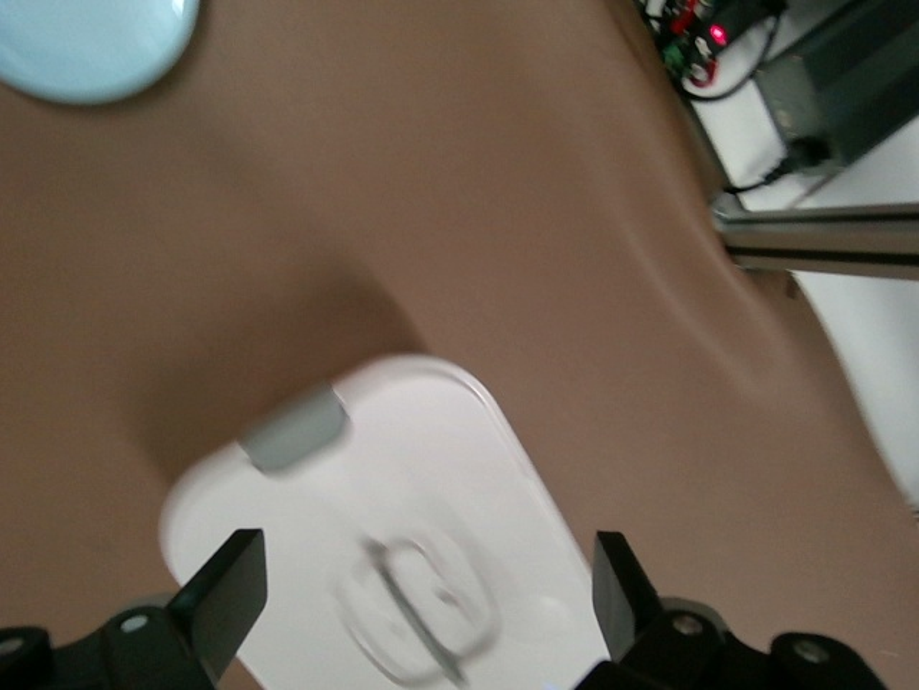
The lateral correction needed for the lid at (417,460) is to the left.
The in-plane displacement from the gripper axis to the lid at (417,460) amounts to 0.021 meters left and 0.029 meters down.
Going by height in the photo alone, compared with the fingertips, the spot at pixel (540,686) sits lower.
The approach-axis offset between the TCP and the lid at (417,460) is 0.205 meters.
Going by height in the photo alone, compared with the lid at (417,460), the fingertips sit lower.
